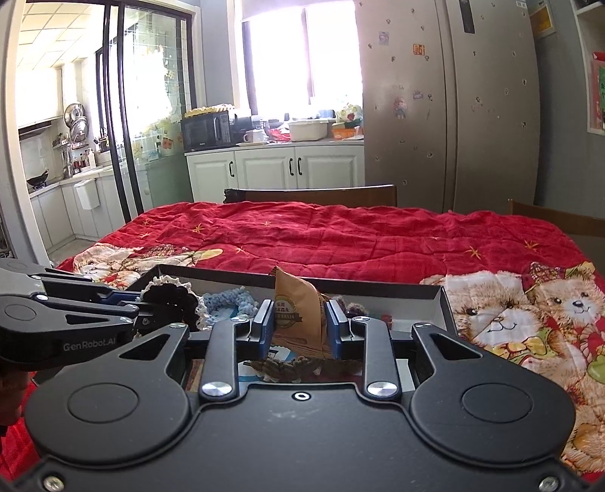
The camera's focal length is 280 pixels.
Taking depth into account, the tan snack packet @ (297,313) and the box @ (434,290) are 6.4 inches apart.
The tan snack packet @ (297,313) is at a depth of 5.4 inches.
The camera sees the box @ (434,290) at a depth of 9.4 inches.
The spot at pixel (114,338) sits 4.6 inches from the camera.
The camera sees the spot at pixel (211,404) at a depth of 2.0 inches.
The picture puts the spot at pixel (387,180) at a depth of 50.6 inches.
Looking through the camera, the spot at pixel (203,20) is about 72.4 inches away.
